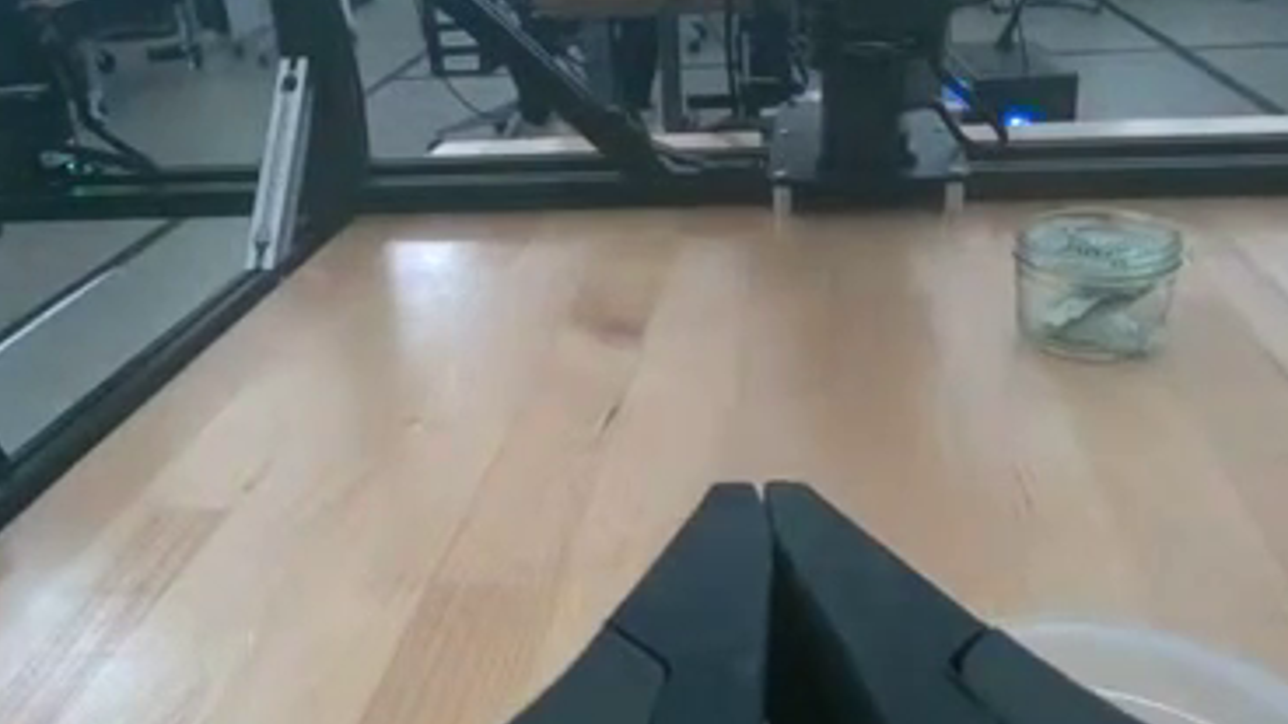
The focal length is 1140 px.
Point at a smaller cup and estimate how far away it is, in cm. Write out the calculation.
Position in the image: (1093, 288)
Opposite edges: (1016, 285), (1174, 285)
Apparent size = 1174 - 1016 = 158 px
True size ≈ 6.7 cm
Distance from the camera = focal length · true size / apparent size = 1140 · 6.7 / 158 = 48.3 cm
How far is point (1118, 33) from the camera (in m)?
4.418
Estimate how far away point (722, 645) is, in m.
0.069
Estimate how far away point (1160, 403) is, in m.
0.471
